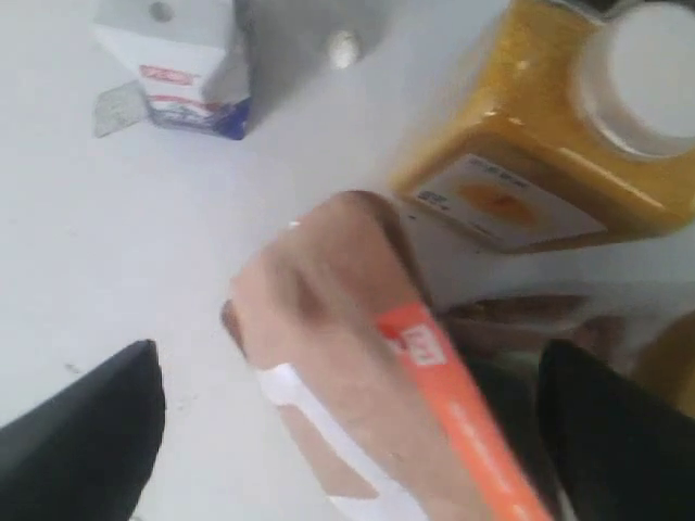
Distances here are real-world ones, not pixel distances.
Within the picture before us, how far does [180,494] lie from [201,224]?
5.06 inches

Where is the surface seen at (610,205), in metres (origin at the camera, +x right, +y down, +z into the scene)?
(0.089, -0.010, 0.181)

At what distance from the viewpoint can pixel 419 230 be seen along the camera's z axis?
11.36 inches

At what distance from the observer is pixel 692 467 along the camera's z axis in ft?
0.231

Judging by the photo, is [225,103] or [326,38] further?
[326,38]

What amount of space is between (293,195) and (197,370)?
100 mm

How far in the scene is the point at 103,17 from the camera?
17.6cm

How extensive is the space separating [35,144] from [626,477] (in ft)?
0.907

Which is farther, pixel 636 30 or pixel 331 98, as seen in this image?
pixel 331 98

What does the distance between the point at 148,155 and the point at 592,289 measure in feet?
0.813

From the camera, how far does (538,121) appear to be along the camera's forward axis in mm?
170

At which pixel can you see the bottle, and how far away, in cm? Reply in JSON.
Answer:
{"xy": [543, 142], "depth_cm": 17.1}

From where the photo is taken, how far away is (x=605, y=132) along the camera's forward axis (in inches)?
6.58

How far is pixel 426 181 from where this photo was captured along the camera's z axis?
243mm

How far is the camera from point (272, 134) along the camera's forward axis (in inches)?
11.18

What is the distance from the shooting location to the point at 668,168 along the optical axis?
0.574 feet

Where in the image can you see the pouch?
(358, 326)

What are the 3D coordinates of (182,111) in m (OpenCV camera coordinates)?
(-0.070, -0.054, 0.230)

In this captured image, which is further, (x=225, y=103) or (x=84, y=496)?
(x=225, y=103)
